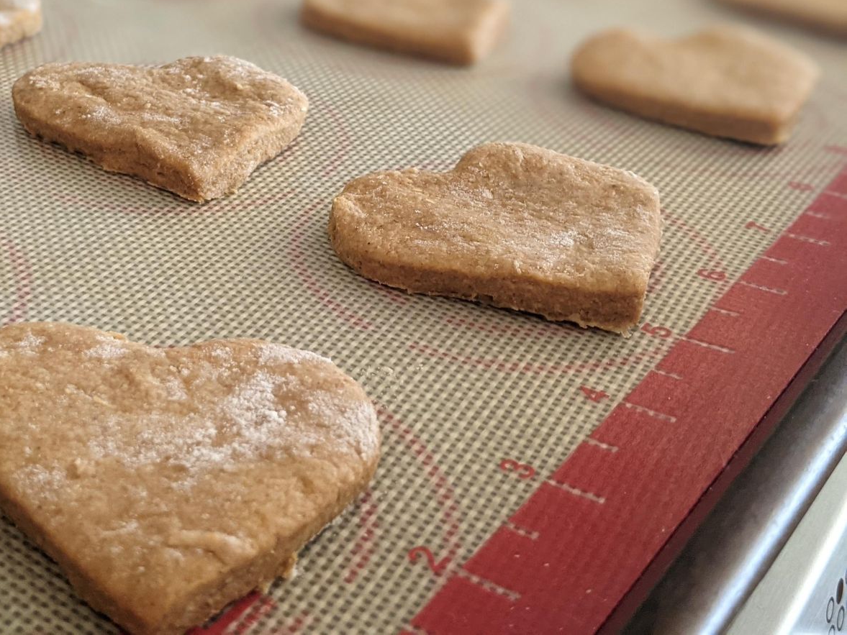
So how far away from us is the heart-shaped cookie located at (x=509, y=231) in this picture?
The heart-shaped cookie located at (x=509, y=231) sits about 34.1 cm away.
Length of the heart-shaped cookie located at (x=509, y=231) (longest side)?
Approximately 6.8 cm.
